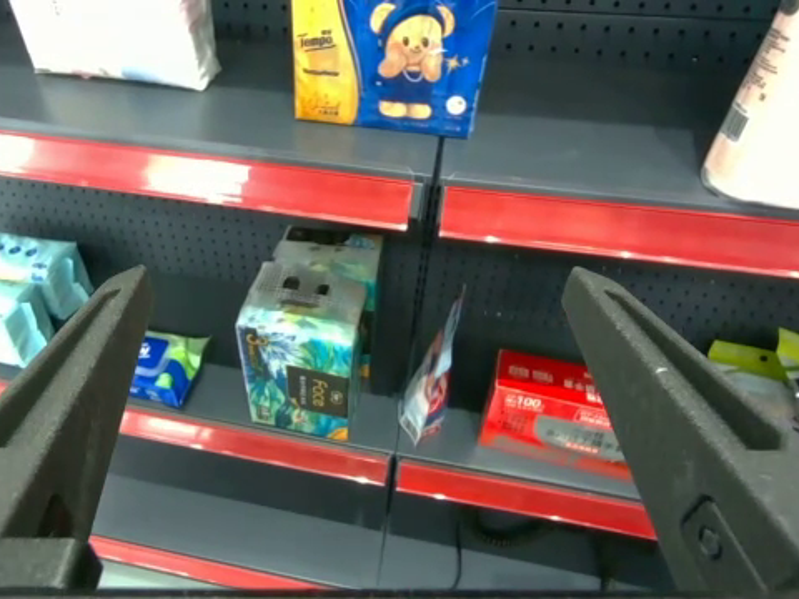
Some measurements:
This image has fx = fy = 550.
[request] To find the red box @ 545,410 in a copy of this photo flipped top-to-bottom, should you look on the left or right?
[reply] right
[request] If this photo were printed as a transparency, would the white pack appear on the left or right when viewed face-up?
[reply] left
